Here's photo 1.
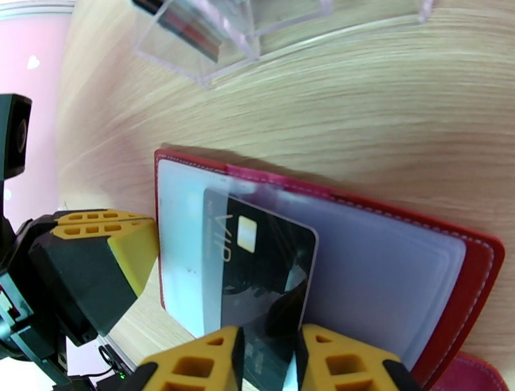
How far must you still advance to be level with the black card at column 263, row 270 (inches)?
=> 0.4in
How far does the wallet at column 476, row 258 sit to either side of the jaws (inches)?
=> right 2.1in
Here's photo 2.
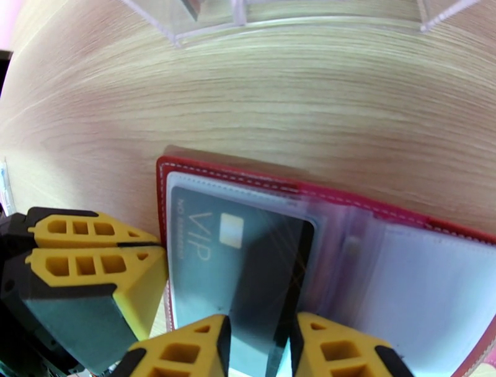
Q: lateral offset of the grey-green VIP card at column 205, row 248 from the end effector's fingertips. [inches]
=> left 0.8in
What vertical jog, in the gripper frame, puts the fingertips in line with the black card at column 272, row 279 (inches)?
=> up 0.8in
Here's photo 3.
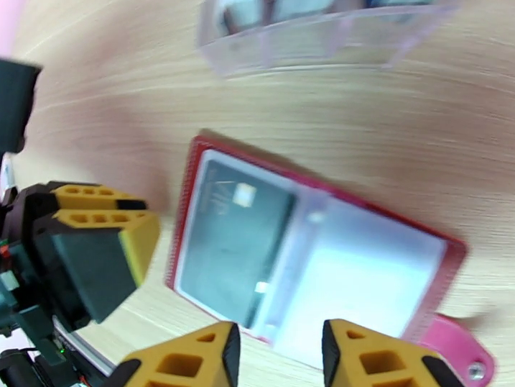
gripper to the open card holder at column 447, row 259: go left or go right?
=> right
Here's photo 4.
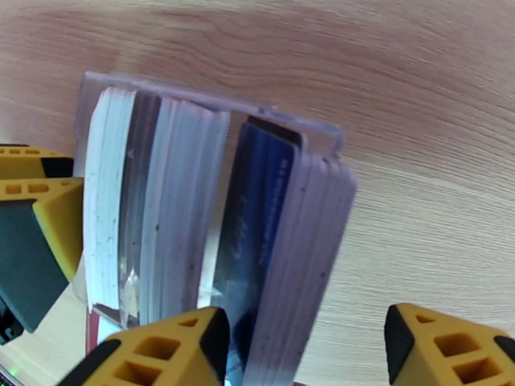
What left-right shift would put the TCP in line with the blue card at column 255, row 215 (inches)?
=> left 0.6in
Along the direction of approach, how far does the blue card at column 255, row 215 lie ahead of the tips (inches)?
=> 0.5in
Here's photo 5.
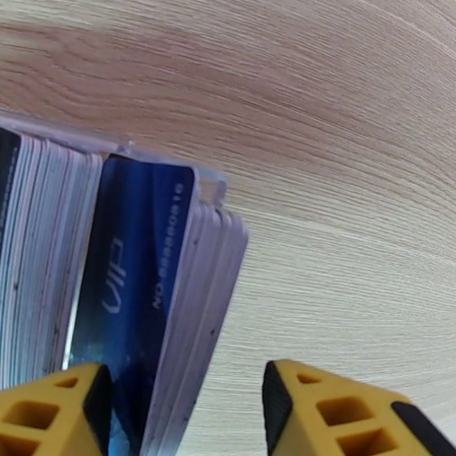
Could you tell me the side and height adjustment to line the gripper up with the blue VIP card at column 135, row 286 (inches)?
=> left 0.5in; up 1.2in
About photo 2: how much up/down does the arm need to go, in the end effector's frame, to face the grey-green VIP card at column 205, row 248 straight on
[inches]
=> up 1.0in
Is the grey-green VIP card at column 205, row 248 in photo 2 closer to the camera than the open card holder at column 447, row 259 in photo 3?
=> yep
